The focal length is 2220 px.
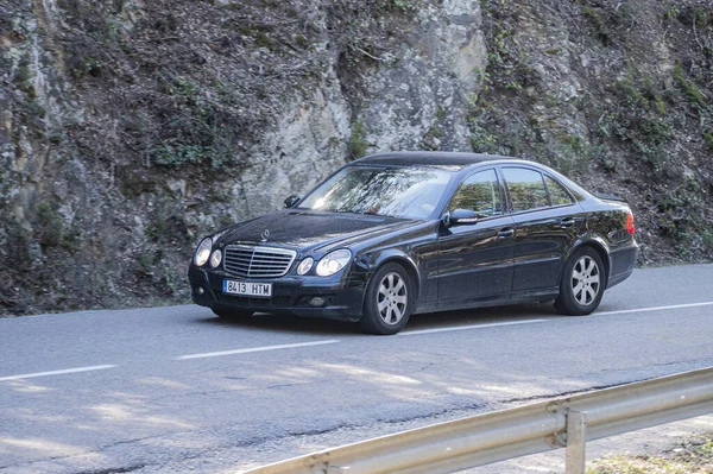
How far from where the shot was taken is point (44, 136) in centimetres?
2590

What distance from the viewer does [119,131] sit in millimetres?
28340

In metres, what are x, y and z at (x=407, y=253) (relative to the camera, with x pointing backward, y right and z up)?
(-20.79, 0.47, -0.16)

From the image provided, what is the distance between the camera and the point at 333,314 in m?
19.9

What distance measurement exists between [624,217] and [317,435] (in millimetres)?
13286

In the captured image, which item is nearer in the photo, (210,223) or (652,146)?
(210,223)

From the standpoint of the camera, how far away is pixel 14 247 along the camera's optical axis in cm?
2390

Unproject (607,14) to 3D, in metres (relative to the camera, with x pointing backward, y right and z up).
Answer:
(-47.61, 5.40, 4.77)

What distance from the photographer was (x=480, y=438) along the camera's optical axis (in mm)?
9306

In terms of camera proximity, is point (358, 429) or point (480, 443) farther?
point (358, 429)

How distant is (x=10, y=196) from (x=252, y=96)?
290 inches

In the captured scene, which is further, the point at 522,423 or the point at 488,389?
the point at 488,389

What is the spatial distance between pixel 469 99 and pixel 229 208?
1013 centimetres

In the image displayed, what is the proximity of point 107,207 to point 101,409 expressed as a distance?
42.8 ft

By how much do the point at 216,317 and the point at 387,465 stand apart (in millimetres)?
13479

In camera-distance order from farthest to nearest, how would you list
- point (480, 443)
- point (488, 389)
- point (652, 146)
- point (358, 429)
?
point (652, 146) → point (488, 389) → point (358, 429) → point (480, 443)

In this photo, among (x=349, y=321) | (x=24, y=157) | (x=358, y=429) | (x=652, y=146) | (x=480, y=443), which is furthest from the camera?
(x=652, y=146)

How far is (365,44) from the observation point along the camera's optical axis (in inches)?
1426

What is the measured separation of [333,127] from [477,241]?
10966mm

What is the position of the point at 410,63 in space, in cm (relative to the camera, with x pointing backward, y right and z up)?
(-3698, 90, 289)

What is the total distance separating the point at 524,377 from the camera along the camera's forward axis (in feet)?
56.4

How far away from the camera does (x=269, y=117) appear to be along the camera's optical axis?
30.9 m

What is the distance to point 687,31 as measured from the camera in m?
50.0
